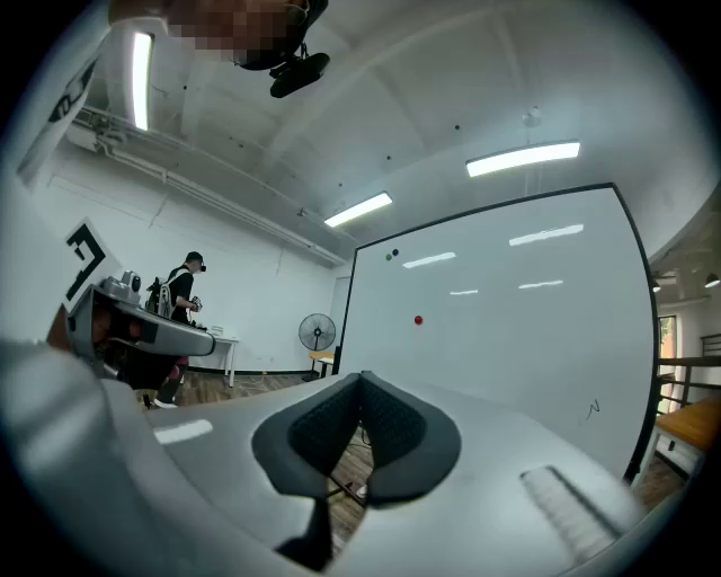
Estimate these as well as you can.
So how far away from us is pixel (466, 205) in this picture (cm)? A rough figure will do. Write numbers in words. Two hundred fifty-eight centimetres
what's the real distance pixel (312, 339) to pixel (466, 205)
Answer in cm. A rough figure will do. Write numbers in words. Three hundred ninety-six centimetres
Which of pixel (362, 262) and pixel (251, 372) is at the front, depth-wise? Pixel (362, 262)
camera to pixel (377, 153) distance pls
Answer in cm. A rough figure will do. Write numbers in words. Two hundred twenty-two centimetres
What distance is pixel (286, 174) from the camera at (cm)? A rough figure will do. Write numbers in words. Two hundred sixty-six centimetres
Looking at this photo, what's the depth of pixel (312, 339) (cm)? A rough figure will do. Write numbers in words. Three hundred forty-two centimetres
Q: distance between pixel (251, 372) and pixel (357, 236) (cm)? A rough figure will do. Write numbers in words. Three hundred sixty-five centimetres
